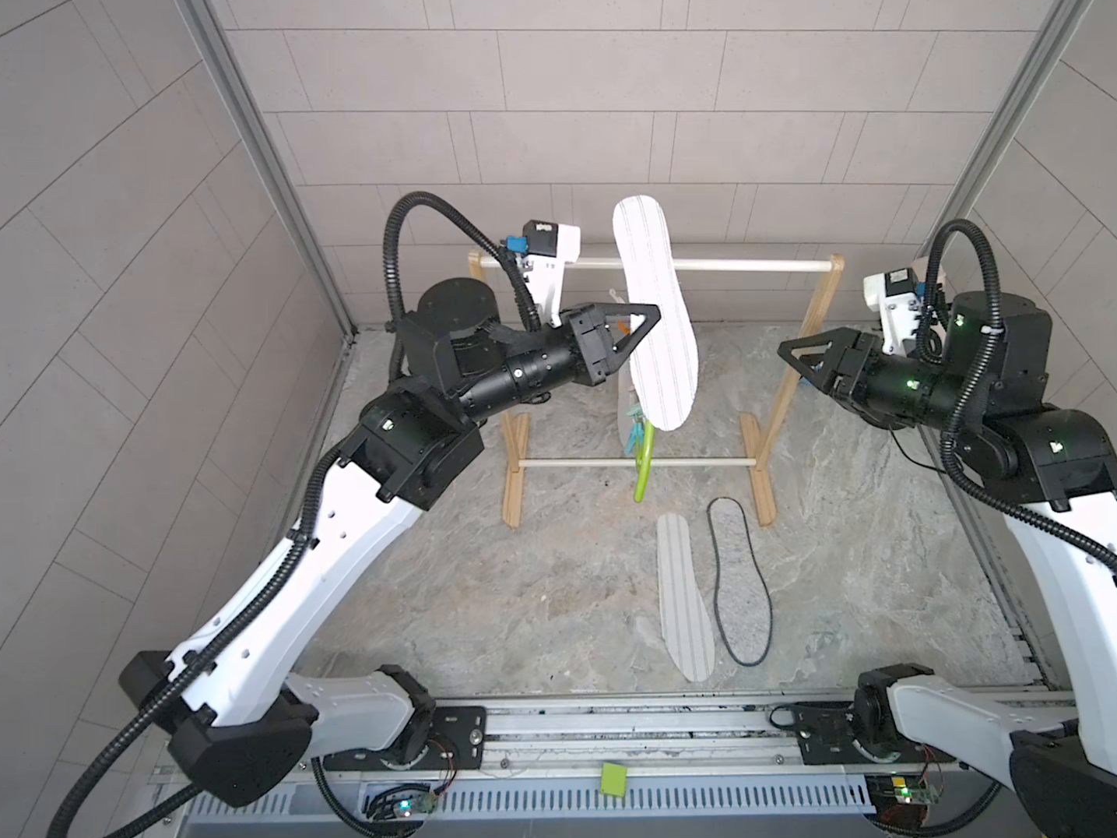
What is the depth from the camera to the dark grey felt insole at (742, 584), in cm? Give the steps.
True span ≈ 24.9 cm
Edge pixels: (736, 500), (748, 667)
Apparent span = √((748 − 736)² + (667 − 500)²) = 167 px
Focal length ≈ 570 px
Distance = focal length × true span ÷ apparent span = 570 × 24.9 ÷ 167 = 85.0 cm
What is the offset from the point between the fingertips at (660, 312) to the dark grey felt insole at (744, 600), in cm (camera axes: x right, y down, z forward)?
16.0, 39.6, 31.5
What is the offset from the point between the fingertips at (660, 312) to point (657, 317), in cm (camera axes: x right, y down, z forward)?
-0.3, 0.5, -0.5
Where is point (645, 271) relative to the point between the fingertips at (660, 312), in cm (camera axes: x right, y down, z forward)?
-1.4, -3.8, -0.4
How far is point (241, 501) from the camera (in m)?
0.90
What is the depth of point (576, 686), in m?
0.78
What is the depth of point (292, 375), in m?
1.07
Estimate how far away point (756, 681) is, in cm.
79.1
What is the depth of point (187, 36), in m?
0.80
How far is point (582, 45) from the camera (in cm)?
84.2
